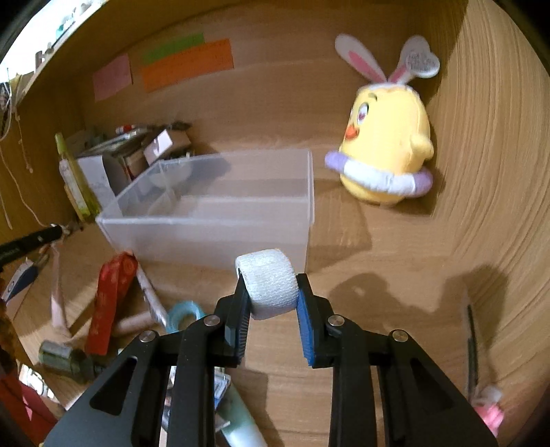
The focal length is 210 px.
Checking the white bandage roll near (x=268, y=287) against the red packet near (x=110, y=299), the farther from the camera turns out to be the red packet.
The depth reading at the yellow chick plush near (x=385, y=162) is 8.5 inches.
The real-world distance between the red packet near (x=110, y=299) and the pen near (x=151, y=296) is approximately 2.2 inches.
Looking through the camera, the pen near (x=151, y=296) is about 7.1 inches away.
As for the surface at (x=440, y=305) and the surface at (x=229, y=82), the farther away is the surface at (x=229, y=82).
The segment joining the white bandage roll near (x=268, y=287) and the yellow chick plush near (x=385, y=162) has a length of 8.2 inches.
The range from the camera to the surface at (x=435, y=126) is 8.3 inches.
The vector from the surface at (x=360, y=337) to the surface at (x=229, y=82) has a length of 16.2 inches.
